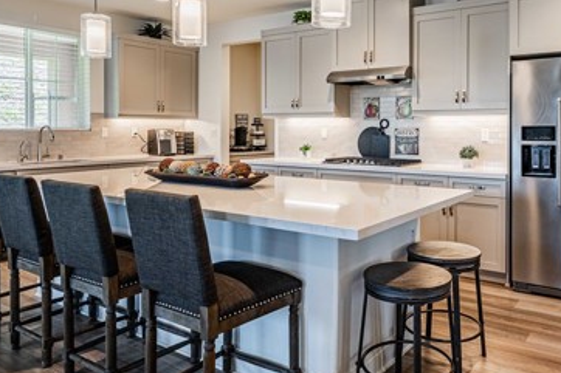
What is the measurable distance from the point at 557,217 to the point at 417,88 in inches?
66.6

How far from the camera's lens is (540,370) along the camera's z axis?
2464 mm

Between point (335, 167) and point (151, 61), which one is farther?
point (151, 61)

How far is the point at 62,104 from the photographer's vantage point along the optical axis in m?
5.91

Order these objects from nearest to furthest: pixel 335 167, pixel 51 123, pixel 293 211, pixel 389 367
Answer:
pixel 293 211 → pixel 389 367 → pixel 335 167 → pixel 51 123

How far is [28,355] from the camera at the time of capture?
302cm

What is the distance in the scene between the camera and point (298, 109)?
5.34m

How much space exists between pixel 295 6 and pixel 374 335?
408cm

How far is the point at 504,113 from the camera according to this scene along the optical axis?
13.2 feet

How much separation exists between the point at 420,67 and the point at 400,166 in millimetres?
943

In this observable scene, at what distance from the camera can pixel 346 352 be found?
7.47ft

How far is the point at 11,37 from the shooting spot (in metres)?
5.41

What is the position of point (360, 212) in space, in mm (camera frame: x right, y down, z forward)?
(338, 106, 2022)

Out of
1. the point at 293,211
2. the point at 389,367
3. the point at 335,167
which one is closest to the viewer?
the point at 293,211

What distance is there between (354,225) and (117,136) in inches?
202

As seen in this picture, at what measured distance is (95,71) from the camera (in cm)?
593

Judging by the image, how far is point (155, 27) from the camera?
624 cm

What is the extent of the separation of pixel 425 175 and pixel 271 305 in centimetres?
240

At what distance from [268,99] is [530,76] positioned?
3014 mm

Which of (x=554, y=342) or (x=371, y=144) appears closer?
(x=554, y=342)

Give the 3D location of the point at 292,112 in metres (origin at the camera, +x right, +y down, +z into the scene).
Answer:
(0.14, -0.84, 5.40)

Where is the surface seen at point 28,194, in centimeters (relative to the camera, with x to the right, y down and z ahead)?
(-123, 2, 266)

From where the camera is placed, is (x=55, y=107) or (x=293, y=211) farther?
(x=55, y=107)
